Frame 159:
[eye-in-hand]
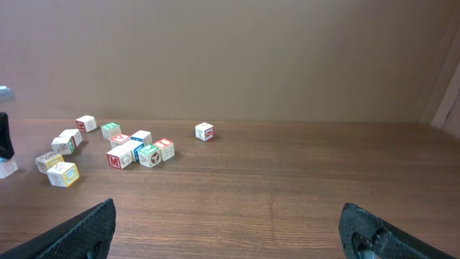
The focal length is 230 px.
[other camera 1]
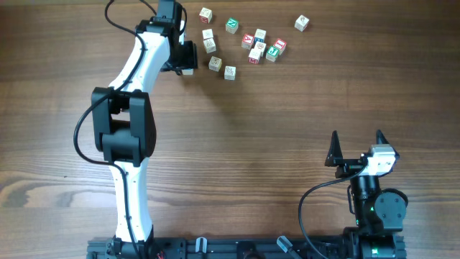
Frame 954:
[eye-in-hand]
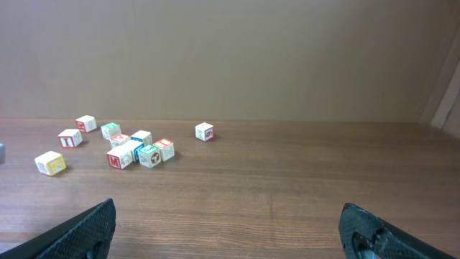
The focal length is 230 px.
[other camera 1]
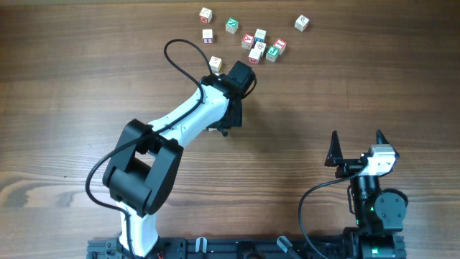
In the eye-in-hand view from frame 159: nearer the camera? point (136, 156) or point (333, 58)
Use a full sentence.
Comparing how far point (136, 156) and point (333, 58) are from the camera, the nearer is point (136, 156).
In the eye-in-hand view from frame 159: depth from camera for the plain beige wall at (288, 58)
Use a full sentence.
In camera coordinates, the plain beige wall at (288, 58) has a depth of 0.57 m.
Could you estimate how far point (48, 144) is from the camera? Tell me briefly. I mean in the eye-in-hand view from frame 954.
The camera sees point (48, 144) at a depth of 0.51 m.
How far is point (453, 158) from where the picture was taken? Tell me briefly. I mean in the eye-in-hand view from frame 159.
The camera sees point (453, 158) at a depth of 0.47 m.
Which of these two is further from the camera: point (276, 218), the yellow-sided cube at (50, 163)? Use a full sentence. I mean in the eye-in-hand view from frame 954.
Comparing point (276, 218) with the yellow-sided cube at (50, 163), the object at greater depth is the yellow-sided cube at (50, 163).
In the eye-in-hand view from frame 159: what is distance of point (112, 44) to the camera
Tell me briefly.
The camera depth at point (112, 44) is 0.56 m.
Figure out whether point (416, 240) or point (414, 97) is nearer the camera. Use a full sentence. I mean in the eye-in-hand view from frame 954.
From the camera's viewpoint, the closer of point (414, 97) and point (416, 240) is point (416, 240).
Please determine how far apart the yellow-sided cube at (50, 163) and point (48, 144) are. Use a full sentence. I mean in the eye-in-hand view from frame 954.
The direct distance between the yellow-sided cube at (50, 163) and point (48, 144) works out to 0.14 m.
